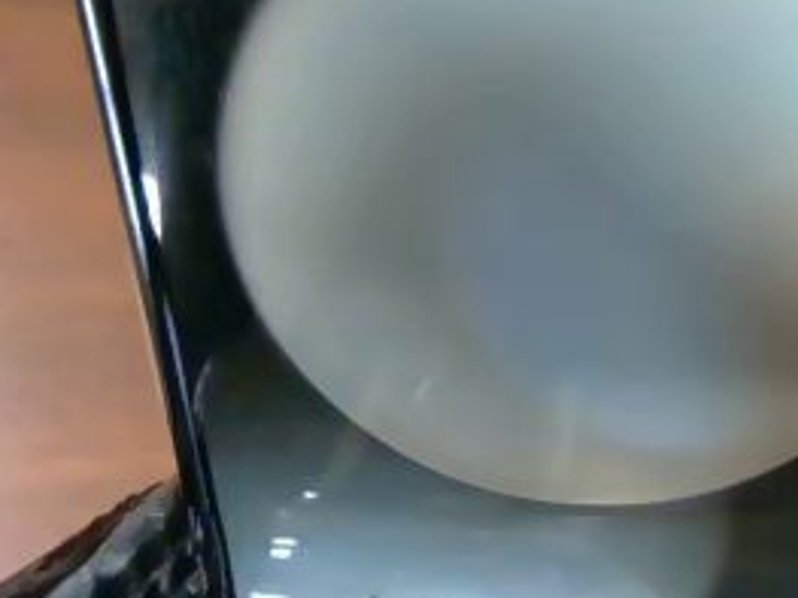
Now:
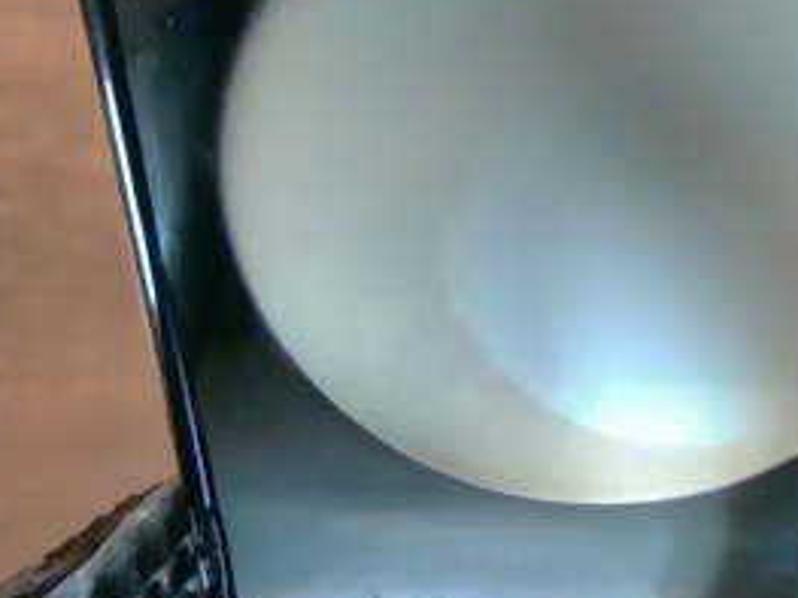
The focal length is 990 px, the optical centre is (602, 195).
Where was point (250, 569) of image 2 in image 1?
moved
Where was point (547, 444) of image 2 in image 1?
moved
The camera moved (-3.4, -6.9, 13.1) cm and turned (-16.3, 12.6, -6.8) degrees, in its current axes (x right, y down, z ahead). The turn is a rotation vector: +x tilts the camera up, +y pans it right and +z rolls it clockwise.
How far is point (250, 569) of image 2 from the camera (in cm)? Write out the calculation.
Match in image 1: it moved, so can't triangulate
Depth ≈ 8.9 cm
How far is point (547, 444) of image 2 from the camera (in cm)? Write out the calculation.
Match in image 1: it moved, so can't triangulate
Depth ≈ 8.2 cm
